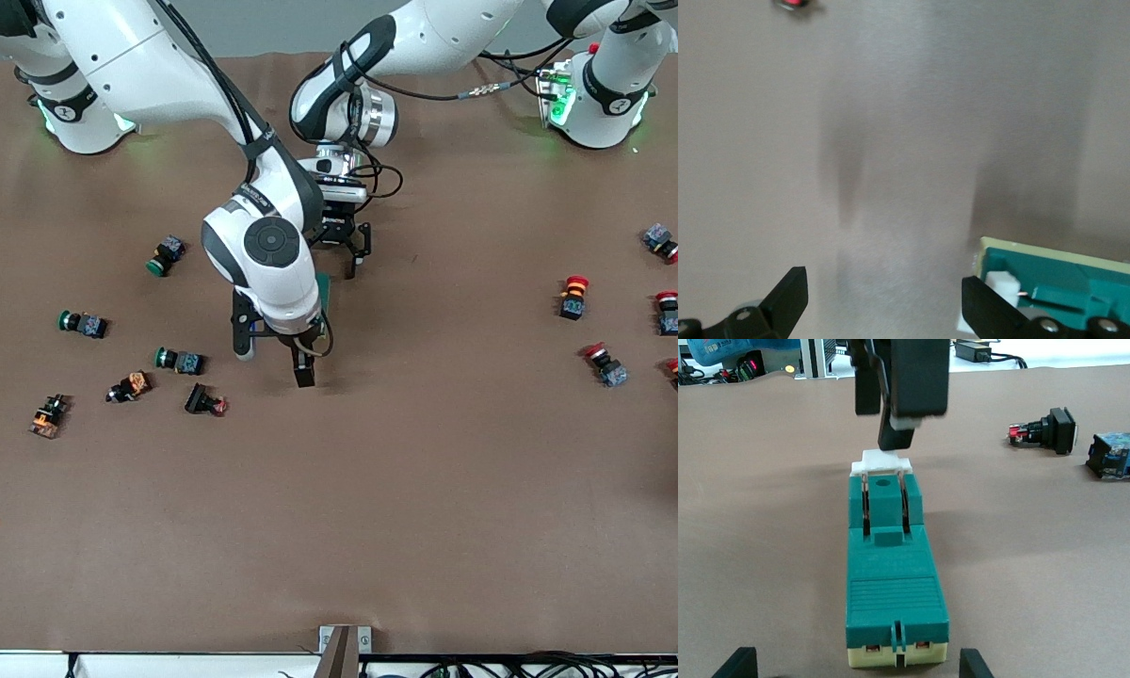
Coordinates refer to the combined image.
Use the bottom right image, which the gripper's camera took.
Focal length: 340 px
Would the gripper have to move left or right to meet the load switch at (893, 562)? Confirmed: right.
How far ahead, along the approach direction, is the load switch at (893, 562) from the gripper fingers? 0.7 centimeters forward.
